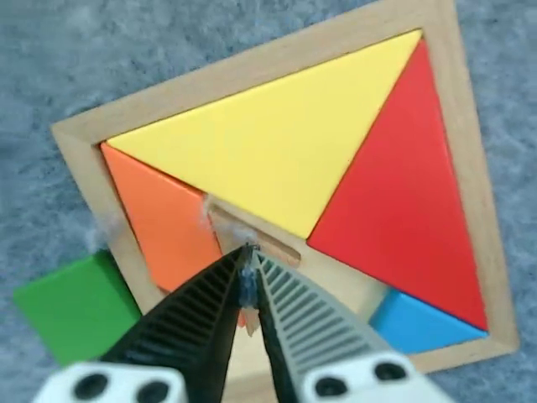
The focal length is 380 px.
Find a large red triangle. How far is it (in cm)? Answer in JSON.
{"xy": [403, 210], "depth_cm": 11.2}
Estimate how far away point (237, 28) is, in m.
0.110
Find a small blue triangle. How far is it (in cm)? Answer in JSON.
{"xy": [419, 323], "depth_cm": 12.3}
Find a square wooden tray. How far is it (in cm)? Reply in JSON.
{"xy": [252, 63], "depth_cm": 10.4}
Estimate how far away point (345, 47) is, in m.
0.101
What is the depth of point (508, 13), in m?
0.105
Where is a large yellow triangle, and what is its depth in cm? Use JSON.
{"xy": [268, 151], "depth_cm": 10.9}
